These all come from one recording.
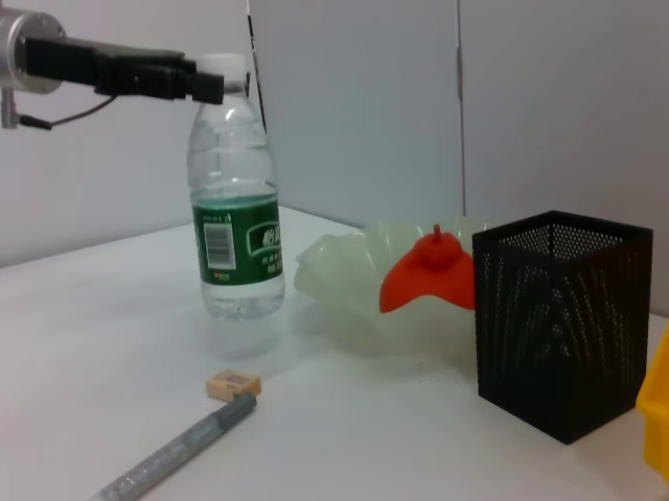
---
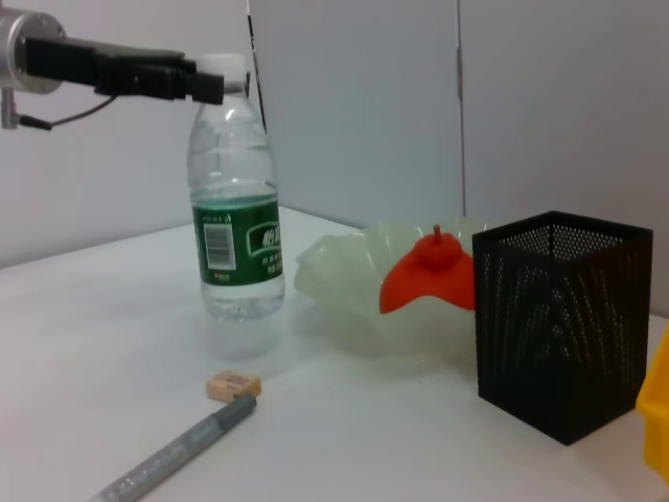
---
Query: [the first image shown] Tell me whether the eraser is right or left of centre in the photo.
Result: left
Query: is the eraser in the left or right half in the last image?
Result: left
